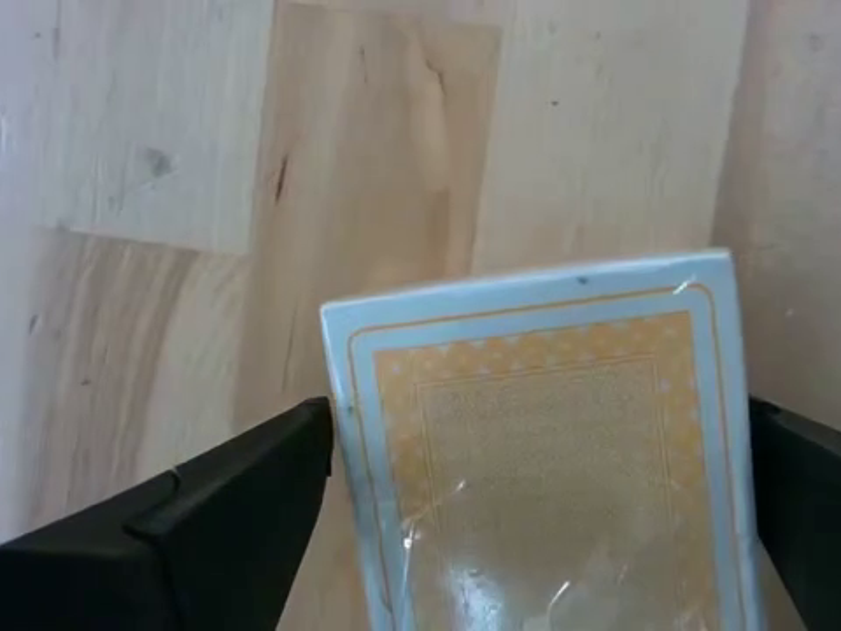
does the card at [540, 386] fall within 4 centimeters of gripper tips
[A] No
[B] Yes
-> [B] Yes
